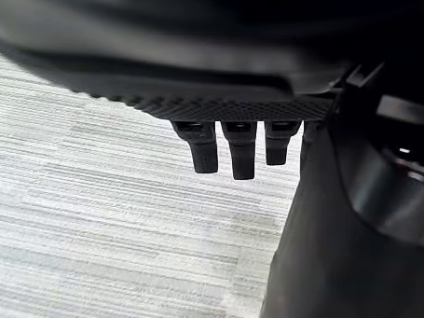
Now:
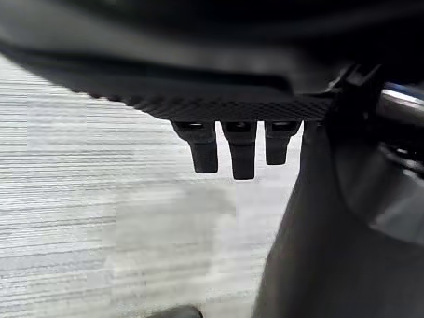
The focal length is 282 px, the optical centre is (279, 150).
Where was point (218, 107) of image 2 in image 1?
on the gripper
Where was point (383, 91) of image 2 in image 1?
moved
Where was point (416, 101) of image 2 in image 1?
moved
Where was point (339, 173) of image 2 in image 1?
on the gripper
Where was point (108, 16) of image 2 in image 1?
on the gripper
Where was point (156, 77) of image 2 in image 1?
on the gripper
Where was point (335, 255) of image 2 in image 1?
on the gripper
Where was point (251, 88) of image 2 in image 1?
on the gripper
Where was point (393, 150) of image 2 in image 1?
on the gripper
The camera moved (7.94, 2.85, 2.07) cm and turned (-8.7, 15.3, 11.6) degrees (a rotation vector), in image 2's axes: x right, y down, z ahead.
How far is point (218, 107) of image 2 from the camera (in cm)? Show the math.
In image 1: it moves with the camera, so can't triangulate
Depth by eye ≈ 7.8 cm
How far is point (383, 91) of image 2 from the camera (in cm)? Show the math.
In image 1: it moved, so can't triangulate
Depth by eye ≈ 6.4 cm
